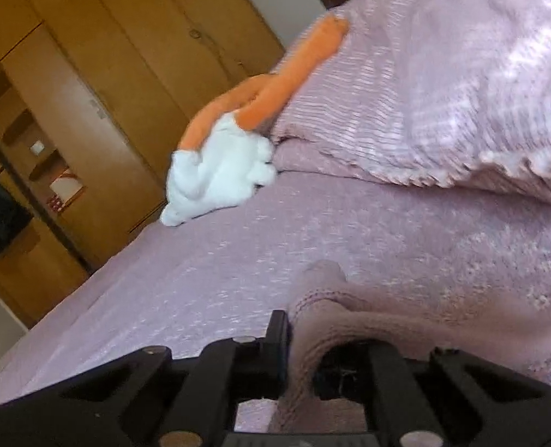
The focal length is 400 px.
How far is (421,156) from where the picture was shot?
32.4 centimetres

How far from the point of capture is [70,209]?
2.734 meters

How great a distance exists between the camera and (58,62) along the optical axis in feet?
7.593

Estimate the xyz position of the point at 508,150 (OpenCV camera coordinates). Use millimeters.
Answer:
(137, -43, 210)

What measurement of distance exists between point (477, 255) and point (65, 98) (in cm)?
276.8

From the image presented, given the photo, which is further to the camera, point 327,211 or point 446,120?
point 327,211

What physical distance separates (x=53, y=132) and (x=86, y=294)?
176.7 centimetres

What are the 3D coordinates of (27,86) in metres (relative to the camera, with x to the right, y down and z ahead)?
(-1.714, -0.930, 2.304)

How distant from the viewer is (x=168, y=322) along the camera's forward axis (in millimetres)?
544

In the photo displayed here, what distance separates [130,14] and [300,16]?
1.170m

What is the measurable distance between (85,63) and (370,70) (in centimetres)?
243.9

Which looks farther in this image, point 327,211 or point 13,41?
point 13,41

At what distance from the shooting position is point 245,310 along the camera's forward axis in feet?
1.427

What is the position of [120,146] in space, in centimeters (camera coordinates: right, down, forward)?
(-103.6, -51.2, 255.8)

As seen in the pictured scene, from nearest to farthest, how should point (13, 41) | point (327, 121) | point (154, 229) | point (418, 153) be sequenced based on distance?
point (418, 153)
point (327, 121)
point (154, 229)
point (13, 41)

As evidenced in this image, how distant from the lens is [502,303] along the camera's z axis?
0.231m

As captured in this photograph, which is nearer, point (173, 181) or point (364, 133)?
point (364, 133)

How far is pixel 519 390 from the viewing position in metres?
0.065

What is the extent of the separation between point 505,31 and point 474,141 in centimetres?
10.0

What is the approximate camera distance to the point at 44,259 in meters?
3.027

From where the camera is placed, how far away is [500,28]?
10.09 inches

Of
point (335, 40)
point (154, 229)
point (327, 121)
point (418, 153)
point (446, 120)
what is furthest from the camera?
point (154, 229)

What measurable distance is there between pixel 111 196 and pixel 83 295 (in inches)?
61.72
